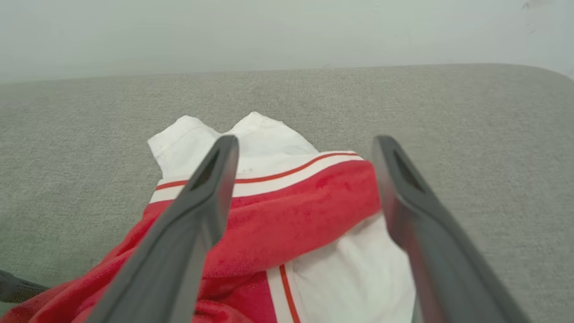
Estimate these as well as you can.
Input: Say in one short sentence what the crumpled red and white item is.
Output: It is a piece of fabric, probably a garment or cloth.
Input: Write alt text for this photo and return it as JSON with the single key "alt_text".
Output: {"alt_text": "Two dark gripper fingers in front of a crumpled red and white cloth on a grey surface, with a pale wall behind."}
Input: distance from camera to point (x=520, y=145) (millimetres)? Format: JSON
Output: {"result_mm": 299}
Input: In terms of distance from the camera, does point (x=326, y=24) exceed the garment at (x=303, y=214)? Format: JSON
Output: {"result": true}
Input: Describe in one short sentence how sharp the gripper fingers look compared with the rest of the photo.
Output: The gripper fingers are blurry, while the things beyond them are in clearer focus.
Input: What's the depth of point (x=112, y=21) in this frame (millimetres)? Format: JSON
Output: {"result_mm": 572}
